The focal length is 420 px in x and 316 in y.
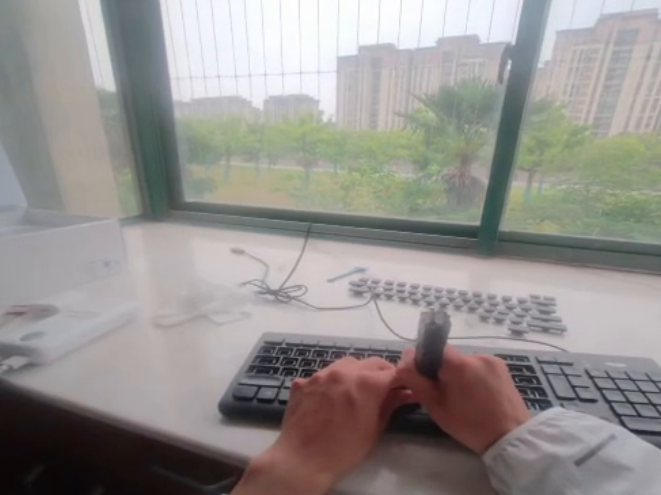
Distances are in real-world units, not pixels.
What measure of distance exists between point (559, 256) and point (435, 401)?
0.690 m

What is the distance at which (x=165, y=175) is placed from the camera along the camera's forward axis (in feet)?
4.161

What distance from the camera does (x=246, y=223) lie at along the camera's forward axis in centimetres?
106.6

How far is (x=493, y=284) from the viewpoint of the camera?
2.313 feet

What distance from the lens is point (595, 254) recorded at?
83.8 cm

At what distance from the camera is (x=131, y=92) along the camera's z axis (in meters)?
1.154

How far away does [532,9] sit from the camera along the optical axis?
28.82 inches

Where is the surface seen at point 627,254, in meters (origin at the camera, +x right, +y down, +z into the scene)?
(0.611, 0.020, 0.827)

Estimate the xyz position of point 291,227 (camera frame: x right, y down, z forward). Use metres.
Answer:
(-0.090, -0.061, 1.018)

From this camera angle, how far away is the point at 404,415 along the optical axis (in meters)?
0.355

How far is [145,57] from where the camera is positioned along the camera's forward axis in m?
1.105

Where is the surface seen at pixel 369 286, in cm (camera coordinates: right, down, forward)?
(6.7, 8.8, 69.9)

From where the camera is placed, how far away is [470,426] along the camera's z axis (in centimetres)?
29.2
